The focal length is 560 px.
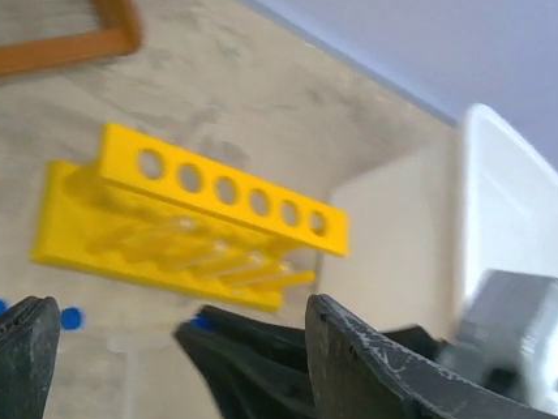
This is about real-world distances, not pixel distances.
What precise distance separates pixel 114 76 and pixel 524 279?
37.5 centimetres

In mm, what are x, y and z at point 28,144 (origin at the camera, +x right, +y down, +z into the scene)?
(-187, -49, 397)

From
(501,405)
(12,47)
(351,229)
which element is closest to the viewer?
(501,405)

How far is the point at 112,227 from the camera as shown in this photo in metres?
0.415

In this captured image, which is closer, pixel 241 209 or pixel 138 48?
pixel 241 209

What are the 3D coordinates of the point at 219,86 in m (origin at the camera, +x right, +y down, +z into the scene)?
(-0.061, -0.122, 0.556)

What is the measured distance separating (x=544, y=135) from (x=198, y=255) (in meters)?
0.722

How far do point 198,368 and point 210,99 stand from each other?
32.0 cm

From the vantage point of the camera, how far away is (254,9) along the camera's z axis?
629 millimetres

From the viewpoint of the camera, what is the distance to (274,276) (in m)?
0.483

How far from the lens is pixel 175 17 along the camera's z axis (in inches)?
21.14

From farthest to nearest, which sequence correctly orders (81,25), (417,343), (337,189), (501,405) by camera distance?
(337,189), (81,25), (417,343), (501,405)

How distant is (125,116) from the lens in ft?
1.531

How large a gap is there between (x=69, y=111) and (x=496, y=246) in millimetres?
491

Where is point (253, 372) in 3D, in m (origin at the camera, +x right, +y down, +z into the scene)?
(-0.012, 0.073, 0.252)

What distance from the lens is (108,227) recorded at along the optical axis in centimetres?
41.3

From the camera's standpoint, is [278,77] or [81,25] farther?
[278,77]

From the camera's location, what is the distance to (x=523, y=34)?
0.738 m

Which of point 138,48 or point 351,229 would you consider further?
point 351,229

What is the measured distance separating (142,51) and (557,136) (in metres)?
0.692

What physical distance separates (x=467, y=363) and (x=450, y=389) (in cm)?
9.7

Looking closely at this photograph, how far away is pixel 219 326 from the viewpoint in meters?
0.284

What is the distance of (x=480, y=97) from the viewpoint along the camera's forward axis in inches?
34.68
